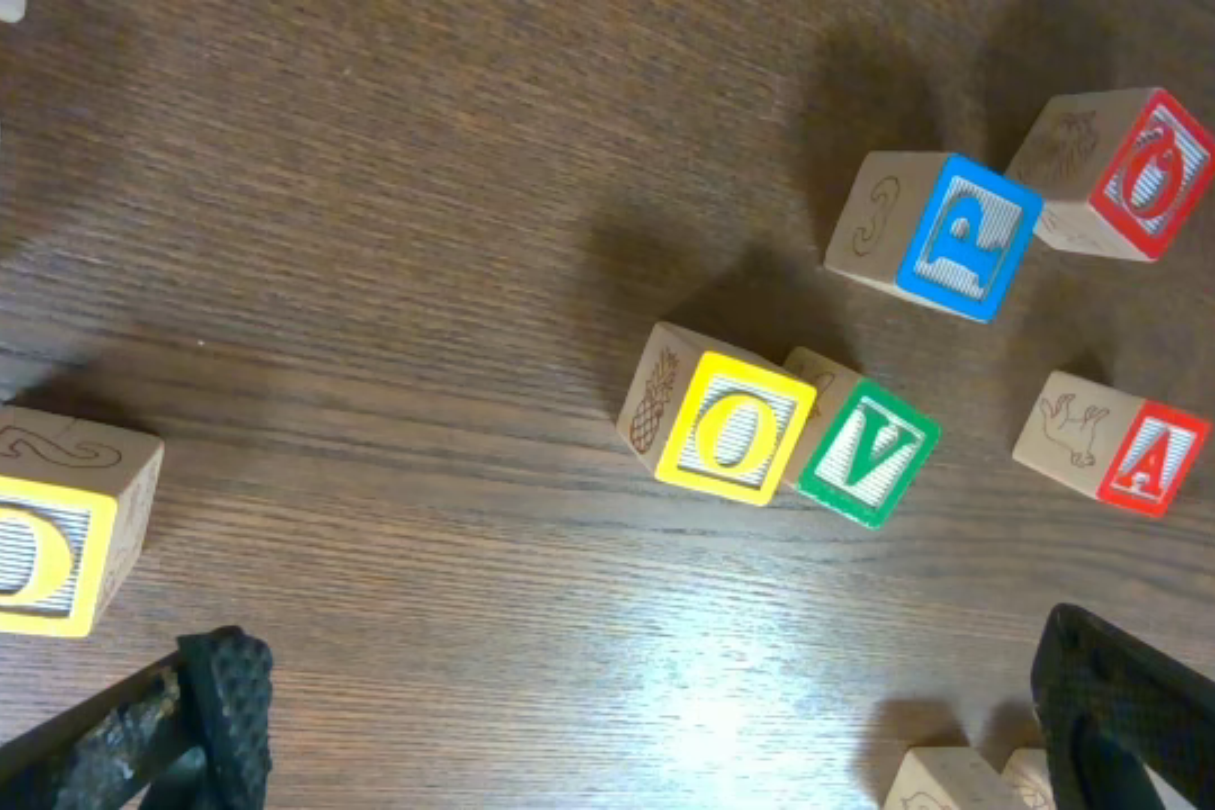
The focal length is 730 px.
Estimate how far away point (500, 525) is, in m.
0.184
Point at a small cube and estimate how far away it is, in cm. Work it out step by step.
Position in the image: (1110, 442)
Edges: (1089, 496), (1130, 395)
Span in pixels = √((1130 − 1089)² + (496 − 395)²) = 109 px
Real span ≈ 2.9 cm
Distance from the camera = focal length × real span ÷ span in pixels = 730 × 2.9 ÷ 109 = 19.4 cm
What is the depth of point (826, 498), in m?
0.172
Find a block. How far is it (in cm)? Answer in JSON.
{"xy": [30, 491], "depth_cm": 12.3}
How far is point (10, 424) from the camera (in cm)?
13.8
